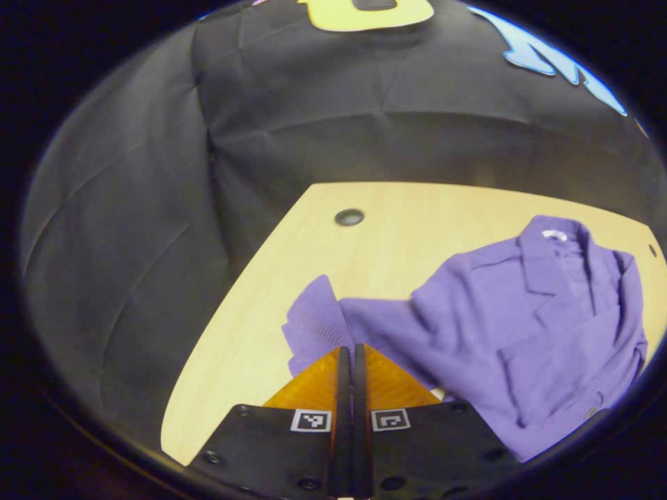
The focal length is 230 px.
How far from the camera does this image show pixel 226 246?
0.845 m

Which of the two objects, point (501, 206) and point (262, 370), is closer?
point (262, 370)

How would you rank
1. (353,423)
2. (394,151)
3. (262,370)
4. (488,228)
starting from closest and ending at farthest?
(353,423) < (262,370) < (488,228) < (394,151)

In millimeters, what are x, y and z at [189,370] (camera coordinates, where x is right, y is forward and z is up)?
(-212, 222, -191)

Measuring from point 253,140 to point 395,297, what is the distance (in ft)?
2.116

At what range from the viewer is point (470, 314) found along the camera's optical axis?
201mm

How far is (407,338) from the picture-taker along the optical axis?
19.1 centimetres

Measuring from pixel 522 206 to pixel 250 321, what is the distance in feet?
1.891

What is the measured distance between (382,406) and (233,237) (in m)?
0.931

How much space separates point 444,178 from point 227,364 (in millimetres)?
603

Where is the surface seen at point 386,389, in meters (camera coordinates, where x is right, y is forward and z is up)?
(0.023, 0.082, -0.074)

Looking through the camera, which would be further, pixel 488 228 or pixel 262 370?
pixel 488 228

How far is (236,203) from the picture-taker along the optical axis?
2.678 ft

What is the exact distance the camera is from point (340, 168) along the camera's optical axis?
0.567 meters

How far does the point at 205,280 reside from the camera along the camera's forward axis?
0.738m

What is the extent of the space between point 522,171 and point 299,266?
548 millimetres

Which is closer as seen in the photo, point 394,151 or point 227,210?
point 394,151

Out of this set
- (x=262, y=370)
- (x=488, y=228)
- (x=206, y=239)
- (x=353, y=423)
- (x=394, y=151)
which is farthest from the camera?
(x=206, y=239)

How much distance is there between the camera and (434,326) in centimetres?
20.1

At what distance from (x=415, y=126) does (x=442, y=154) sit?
0.099 meters

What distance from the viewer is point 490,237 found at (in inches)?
11.94

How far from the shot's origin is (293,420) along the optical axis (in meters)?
0.056

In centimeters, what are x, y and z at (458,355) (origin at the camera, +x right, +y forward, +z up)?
(11.8, 16.6, -11.6)
